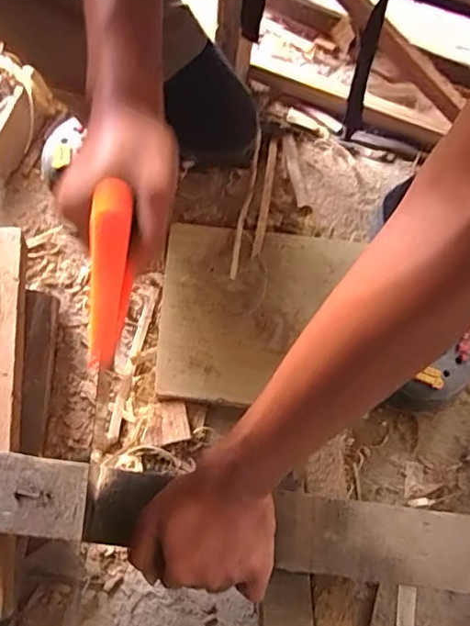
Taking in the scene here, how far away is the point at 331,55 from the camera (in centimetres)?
78.3

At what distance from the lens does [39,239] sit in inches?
25.22

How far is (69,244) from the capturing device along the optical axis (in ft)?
2.121

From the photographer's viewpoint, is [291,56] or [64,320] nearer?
[64,320]

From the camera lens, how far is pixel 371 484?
549 millimetres

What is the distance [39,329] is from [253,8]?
14.37 inches

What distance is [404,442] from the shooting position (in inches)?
22.47

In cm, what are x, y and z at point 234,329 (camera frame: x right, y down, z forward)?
(-0.3, 2.3, 59.0)

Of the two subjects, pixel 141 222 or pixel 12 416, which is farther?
pixel 12 416

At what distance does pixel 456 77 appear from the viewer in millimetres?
648

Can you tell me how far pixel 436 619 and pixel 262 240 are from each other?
42.8 centimetres

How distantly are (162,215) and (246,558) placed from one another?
249 millimetres

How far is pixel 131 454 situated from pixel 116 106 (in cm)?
31.1

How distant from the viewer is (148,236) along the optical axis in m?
0.353

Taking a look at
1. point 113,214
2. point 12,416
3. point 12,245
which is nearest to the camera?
point 113,214

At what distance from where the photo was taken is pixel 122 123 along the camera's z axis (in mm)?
361

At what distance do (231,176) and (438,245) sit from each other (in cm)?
48.2

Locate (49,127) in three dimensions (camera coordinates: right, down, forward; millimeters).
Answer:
(-233, -219, 711)

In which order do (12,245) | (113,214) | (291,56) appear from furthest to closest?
1. (291,56)
2. (12,245)
3. (113,214)

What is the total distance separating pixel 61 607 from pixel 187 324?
312mm

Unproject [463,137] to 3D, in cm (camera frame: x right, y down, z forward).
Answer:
(8.6, -6.3, 23.4)

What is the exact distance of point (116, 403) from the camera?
22.04 inches
